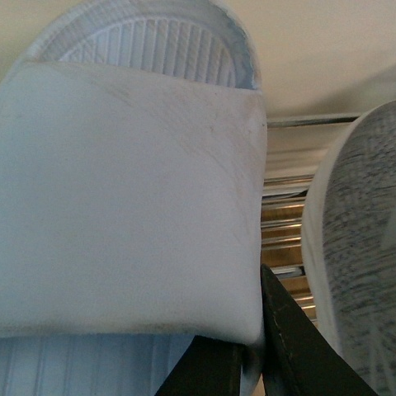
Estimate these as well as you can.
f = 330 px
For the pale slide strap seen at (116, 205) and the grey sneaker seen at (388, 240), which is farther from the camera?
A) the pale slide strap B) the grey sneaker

B

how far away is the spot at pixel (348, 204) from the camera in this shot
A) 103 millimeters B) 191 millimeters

B

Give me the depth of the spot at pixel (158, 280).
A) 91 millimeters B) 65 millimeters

B

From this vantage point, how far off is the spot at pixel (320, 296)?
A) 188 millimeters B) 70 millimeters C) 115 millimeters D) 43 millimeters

A

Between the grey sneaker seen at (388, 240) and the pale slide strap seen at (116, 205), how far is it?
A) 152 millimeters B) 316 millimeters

A

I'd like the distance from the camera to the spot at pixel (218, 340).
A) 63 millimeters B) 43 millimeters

A

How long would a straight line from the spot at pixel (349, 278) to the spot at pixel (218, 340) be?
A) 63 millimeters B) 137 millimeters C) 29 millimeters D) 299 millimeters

B

